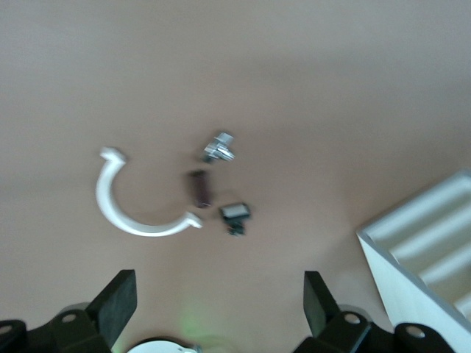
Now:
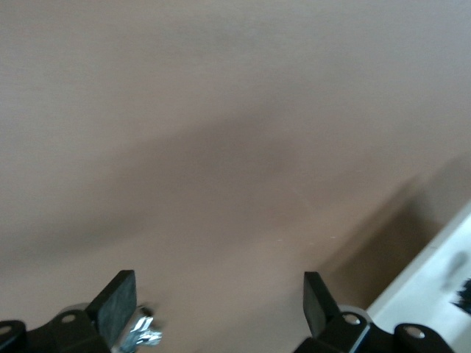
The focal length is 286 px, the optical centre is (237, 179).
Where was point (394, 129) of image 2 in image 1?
[425, 58]
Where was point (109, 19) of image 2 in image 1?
out of view
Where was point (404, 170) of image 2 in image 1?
[427, 96]
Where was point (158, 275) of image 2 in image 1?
[242, 112]
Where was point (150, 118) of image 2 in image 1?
out of view
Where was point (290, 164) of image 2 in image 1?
[343, 59]
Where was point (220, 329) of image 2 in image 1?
[268, 175]
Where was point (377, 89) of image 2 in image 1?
[417, 20]
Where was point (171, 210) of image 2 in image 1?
[262, 66]
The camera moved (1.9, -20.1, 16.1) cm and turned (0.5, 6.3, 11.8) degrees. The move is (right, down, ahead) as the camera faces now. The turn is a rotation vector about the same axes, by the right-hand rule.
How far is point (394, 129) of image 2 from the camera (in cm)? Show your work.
Same point in image 1: (425, 58)
Lens distortion: small
Without the rotation = (425, 58) rotated by (-0.5, -6.3, -11.8) degrees = (356, 37)
Parallax in y = 37 - 129 = -92 px
Pixels from centre = 37 - 179 = -142 px
Depth = (focal length * move down - pixels from centre * move ahead) / parallax = (286 * (-20.1) - (-142) * 16.1) / (-92) = (-5748.6 - (-2286.2)) / (-92) = -3462.4 / (-92) = 37.6 cm
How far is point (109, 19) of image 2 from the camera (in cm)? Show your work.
Same point in image 1: out of view, so can't triangulate
Estimated depth ~ 21.0 cm
